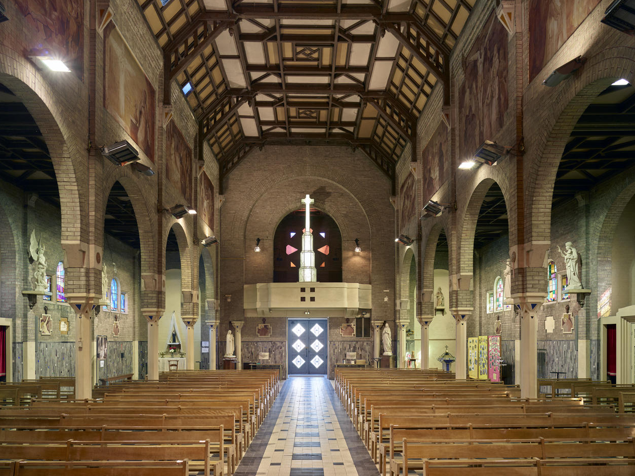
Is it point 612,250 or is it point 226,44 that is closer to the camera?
point 612,250

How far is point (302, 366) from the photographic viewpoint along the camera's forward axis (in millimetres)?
36129

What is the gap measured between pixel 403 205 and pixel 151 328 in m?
15.7

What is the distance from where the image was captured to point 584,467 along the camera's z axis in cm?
623

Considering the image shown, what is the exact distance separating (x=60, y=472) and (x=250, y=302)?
27.4 meters

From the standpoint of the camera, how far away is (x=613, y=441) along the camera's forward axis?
807 centimetres

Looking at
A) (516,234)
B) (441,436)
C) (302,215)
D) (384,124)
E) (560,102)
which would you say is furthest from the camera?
(302,215)

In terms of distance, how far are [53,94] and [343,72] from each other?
15728 mm

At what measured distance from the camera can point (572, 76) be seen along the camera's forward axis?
35.6 ft

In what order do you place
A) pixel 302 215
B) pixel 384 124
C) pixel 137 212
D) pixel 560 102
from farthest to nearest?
1. pixel 302 215
2. pixel 384 124
3. pixel 137 212
4. pixel 560 102

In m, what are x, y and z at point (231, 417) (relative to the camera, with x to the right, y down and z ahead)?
(-1.32, 2.77, 9.66)

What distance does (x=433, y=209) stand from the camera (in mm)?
20179

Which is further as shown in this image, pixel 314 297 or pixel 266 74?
pixel 314 297

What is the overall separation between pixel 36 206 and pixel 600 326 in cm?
1856

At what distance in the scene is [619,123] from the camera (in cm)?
1345

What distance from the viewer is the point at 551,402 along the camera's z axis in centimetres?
1199

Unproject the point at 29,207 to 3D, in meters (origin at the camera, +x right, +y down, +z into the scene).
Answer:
(-9.31, -1.00, 20.25)

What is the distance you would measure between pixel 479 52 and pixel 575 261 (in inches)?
295

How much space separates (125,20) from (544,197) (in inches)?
442

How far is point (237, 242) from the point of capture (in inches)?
1357

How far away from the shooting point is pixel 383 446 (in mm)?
9458

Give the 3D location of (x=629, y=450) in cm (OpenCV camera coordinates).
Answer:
(357, 243, 717)

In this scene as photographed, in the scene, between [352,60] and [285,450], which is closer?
[285,450]
